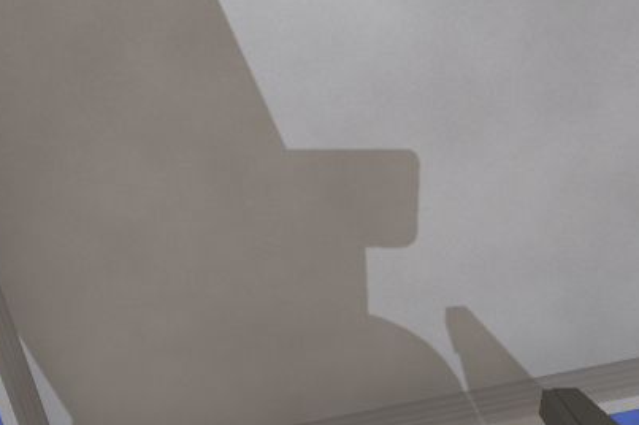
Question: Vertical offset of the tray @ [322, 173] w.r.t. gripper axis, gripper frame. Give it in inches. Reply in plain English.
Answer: A correction of 0.5 in up.

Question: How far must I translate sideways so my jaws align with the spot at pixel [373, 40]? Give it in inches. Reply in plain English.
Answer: 1.2 in right.

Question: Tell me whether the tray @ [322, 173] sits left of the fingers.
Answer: nope

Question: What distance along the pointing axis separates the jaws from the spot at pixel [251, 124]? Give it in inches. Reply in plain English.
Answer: 3.4 in more.

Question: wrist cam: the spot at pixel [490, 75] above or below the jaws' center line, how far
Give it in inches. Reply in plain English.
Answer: You need 1.5 in up.

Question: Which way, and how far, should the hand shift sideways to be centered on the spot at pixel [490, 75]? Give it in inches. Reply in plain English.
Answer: That's 2.4 in right.

